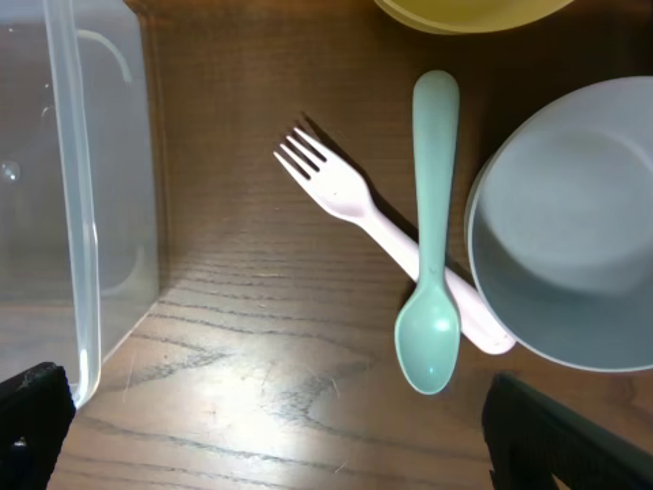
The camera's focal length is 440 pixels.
Distance from the claw tips to the yellow bowl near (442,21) is estimated at 19.2 centimeters.
To be level with the green spoon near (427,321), the gripper must still advance 12.2 centimeters.
Relative to my fingers, the green spoon is on my right.
